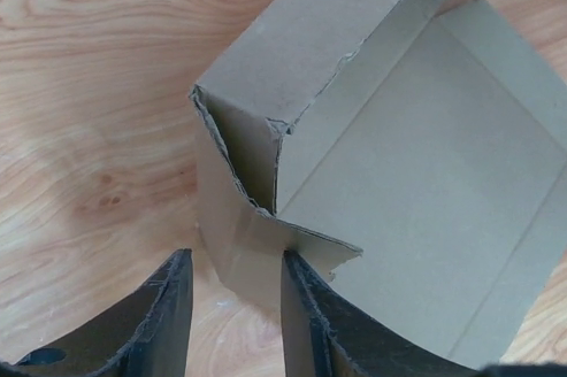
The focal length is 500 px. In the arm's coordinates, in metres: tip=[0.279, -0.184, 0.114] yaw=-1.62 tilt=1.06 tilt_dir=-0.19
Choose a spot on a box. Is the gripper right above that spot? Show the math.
Box: at (391, 159)
Going straight down, the gripper lands at: (183, 268)
Gap right in the picture ≈ 0.119 m
Gap up in the picture ≈ 0.065 m
Picture right, in the arm's axes = (cos(yaw), sin(yaw)) = (cos(-1.62), sin(-1.62)) = (-0.049, -0.999)
Picture up, in the arm's axes = (-sin(yaw), cos(yaw)) = (0.999, -0.049)
Move = gap right × picture right + gap up × picture up = 0.119 × (-0.049, -0.999) + 0.065 × (0.999, -0.049) = (0.059, -0.122) m
Target = tip + move = (0.279, -0.184) + (0.059, -0.122) = (0.338, -0.306) m
Length of the move = √(0.059² + (-0.122)²) = 0.136 m
Lined up (within 0.02 m)? 0.136 ≥ 0.02, so no
